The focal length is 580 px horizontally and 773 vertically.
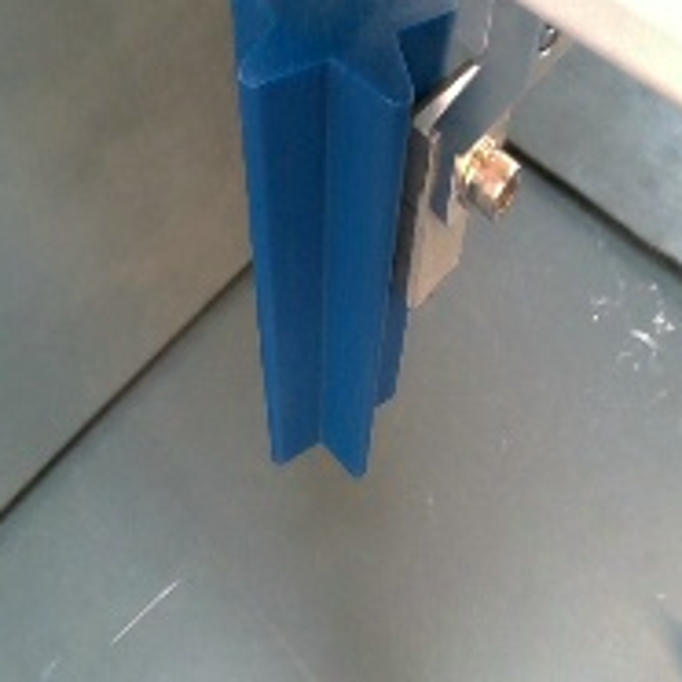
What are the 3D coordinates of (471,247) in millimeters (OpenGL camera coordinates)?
(74, 40, -325)

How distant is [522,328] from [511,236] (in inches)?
1.93

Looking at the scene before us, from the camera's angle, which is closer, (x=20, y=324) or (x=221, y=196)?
(x=20, y=324)

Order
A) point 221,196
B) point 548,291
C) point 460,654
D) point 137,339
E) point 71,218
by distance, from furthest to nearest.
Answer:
1. point 548,291
2. point 221,196
3. point 137,339
4. point 71,218
5. point 460,654

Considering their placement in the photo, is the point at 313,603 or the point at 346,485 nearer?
the point at 313,603

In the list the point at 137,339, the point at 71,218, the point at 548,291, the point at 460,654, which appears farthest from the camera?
the point at 548,291

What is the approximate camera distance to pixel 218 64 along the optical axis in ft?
0.943

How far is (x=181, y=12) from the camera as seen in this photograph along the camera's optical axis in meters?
0.275

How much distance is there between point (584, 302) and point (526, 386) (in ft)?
0.187

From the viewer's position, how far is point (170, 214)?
278 mm

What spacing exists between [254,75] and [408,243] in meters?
0.047

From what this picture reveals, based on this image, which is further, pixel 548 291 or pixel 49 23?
pixel 548 291

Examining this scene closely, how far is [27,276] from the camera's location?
0.241 meters

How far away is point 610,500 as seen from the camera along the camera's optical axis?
26.2 cm

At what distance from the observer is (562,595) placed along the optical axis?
24.2cm

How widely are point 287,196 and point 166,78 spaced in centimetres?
18.0

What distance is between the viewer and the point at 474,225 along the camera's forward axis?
0.333m

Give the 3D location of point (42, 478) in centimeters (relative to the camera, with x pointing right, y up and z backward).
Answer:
(-13.4, -4.6, -25.4)

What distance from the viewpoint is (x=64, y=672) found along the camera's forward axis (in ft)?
0.723

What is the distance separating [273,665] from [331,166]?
0.163 metres

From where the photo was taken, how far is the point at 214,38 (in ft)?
0.937

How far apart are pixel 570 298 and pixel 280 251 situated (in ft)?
0.746

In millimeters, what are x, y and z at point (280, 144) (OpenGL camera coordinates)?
(-12, 30, -115)
